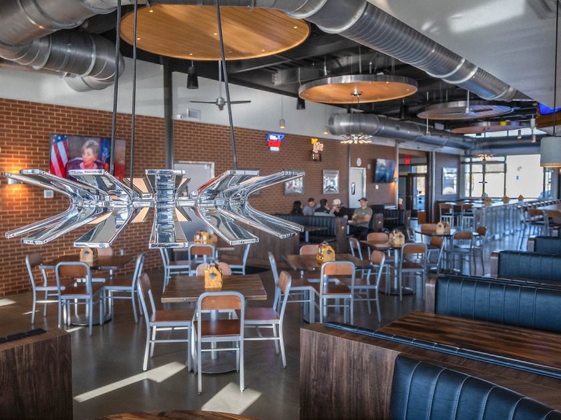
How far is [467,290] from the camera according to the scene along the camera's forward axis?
11.8ft

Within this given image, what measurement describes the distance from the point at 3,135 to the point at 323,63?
236 inches

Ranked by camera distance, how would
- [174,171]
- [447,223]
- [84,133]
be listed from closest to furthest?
[174,171]
[84,133]
[447,223]

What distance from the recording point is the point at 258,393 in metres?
3.48

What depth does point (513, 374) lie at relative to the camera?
218 centimetres

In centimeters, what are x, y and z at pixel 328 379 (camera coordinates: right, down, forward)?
(26, 92, 255)

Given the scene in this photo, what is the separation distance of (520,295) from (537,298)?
10 centimetres

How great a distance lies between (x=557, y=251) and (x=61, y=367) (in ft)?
18.9

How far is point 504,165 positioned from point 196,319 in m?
19.1

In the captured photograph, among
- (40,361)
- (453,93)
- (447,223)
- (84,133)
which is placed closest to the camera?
(40,361)

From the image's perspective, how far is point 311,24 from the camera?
6756 millimetres

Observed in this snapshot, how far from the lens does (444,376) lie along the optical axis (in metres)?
1.98

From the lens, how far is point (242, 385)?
354cm

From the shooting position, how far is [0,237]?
6.21m

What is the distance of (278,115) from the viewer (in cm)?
1084

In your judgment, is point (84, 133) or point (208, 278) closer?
point (208, 278)

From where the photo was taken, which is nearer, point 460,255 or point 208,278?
point 208,278

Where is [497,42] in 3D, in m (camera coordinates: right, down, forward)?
(2.06, -1.60, 4.61)

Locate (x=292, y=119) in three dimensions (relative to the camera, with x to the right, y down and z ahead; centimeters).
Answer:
(28, -219, 1127)

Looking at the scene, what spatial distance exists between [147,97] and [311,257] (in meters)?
4.23

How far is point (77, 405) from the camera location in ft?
10.5

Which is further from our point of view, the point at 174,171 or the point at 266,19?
the point at 266,19

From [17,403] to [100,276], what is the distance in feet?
11.9
